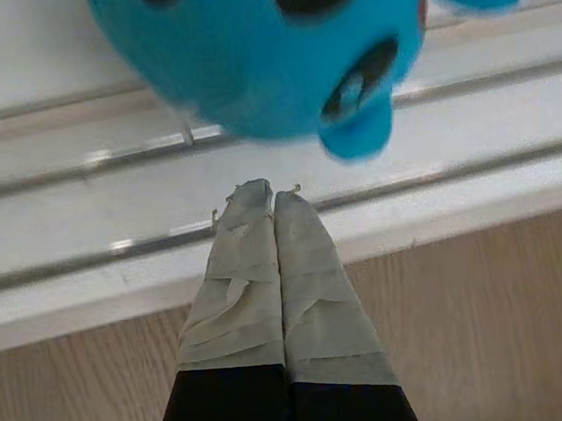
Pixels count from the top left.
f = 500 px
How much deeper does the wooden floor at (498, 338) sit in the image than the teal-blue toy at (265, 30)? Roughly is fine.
approximately 20 centimetres
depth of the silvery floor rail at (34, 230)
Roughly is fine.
approximately 20 centimetres
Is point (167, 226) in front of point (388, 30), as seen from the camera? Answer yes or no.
no
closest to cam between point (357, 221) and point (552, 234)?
point (357, 221)
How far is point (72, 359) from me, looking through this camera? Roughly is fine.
approximately 26 centimetres
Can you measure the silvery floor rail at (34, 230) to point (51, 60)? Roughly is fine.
approximately 7 centimetres
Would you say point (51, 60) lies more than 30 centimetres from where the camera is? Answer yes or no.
no
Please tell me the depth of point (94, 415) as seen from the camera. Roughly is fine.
approximately 27 centimetres
